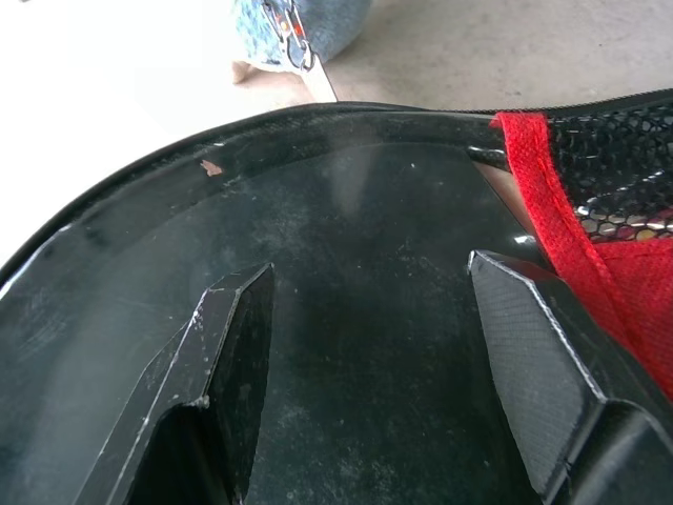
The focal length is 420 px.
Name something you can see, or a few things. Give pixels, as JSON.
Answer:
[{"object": "clear panel", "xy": [358, 210]}]

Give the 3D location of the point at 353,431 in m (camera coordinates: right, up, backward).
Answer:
(0.004, -0.040, -0.094)

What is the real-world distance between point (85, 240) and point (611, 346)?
133 millimetres

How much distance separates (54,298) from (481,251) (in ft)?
0.388

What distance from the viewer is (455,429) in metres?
0.093

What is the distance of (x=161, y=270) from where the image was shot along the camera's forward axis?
0.122 m

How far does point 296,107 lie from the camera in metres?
0.135

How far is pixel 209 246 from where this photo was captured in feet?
0.405

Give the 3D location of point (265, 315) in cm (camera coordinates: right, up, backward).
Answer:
(-1.6, -1.3, -9.5)

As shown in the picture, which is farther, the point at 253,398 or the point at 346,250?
the point at 346,250

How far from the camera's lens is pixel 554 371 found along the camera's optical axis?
0.215 feet

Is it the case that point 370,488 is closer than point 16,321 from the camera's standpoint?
Yes

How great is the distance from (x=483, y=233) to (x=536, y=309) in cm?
4.8

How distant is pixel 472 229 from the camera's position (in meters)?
0.116

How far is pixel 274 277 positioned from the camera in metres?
0.117

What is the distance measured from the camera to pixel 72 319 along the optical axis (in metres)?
0.117

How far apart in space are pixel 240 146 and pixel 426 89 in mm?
70

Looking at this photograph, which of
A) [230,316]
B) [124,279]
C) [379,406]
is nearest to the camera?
[230,316]
